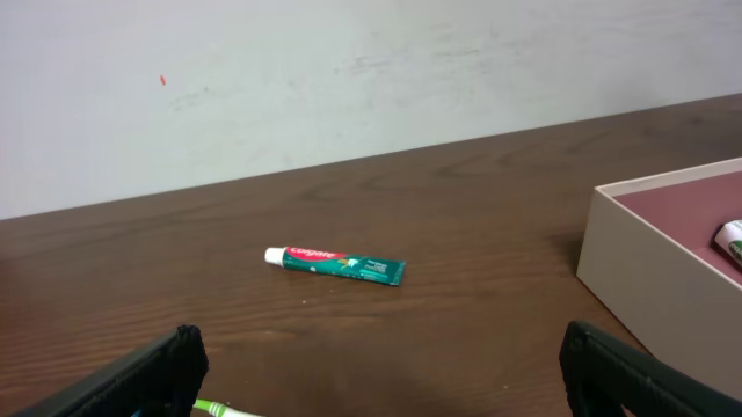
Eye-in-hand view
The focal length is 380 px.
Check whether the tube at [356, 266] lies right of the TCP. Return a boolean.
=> false
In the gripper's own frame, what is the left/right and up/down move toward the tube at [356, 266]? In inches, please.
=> 0.7 inches left, 5.5 inches down
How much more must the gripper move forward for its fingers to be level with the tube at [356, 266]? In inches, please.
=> approx. 9.3 inches
